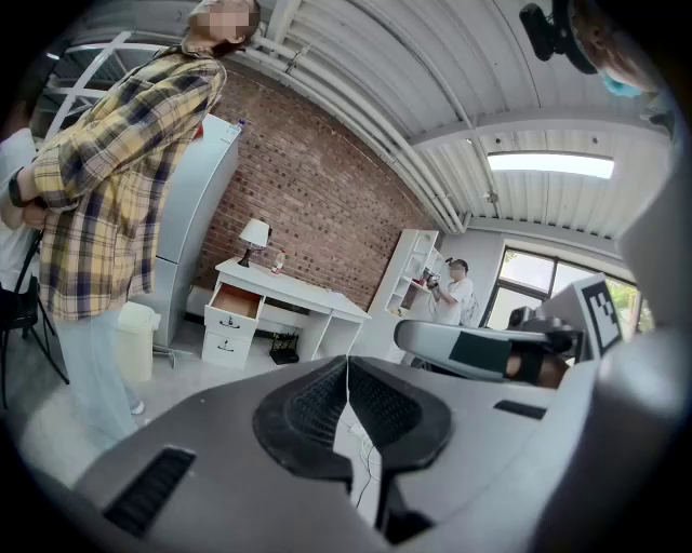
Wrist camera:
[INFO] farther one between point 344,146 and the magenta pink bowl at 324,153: Not visible
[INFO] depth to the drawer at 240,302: 1.02 m
